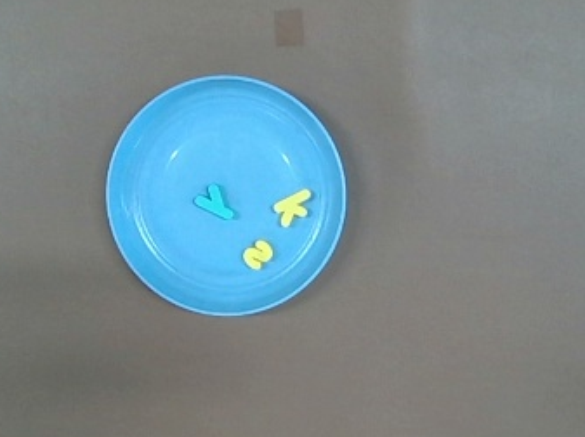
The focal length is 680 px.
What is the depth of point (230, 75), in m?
0.564
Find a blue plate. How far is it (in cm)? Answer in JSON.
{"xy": [228, 177], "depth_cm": 56.8}
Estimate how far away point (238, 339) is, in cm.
59.3
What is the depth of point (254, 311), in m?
0.565
